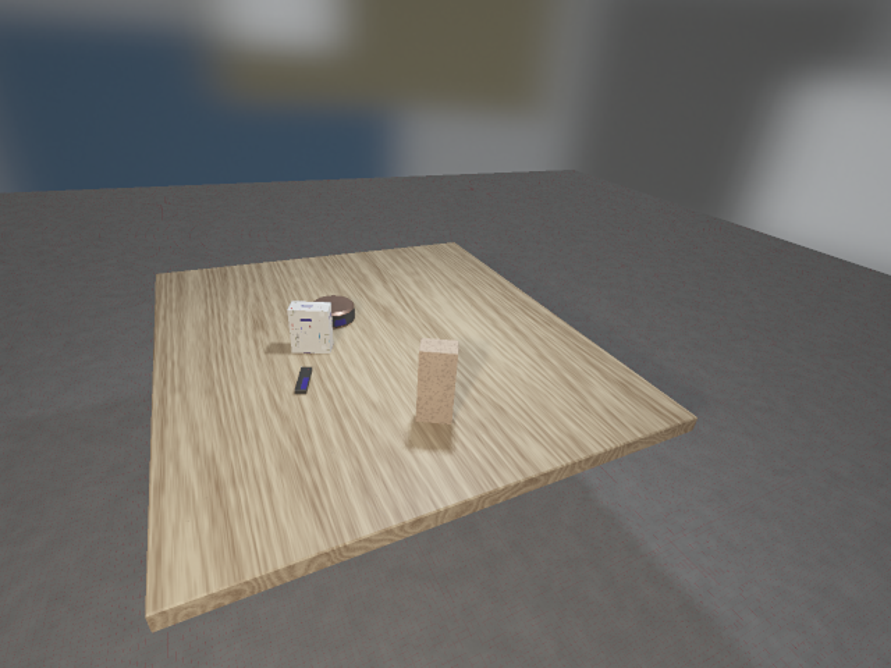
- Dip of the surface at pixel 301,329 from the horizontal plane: 90°
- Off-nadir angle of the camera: 60°
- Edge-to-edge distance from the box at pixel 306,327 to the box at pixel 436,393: 21.1 cm
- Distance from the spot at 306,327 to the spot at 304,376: 9.4 cm
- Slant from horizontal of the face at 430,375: 90°
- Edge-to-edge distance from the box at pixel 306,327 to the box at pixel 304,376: 5.3 cm
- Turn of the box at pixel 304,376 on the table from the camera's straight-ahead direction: 7°
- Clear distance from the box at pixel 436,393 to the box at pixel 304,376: 17.5 cm
